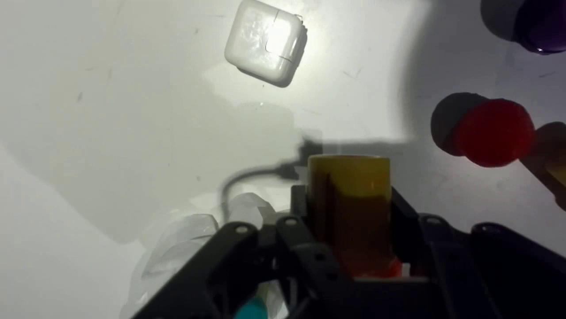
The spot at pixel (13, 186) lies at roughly 11.9 inches from the camera.
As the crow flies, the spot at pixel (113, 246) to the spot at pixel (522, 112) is 13.6 inches.
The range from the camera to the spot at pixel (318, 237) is 5.9 inches.
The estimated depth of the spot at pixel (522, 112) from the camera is 8.2 inches.
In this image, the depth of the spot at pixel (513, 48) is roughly 9.0 inches.
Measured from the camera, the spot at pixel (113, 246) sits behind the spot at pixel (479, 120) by 3.5 inches.
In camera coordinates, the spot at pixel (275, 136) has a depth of 10.3 inches.
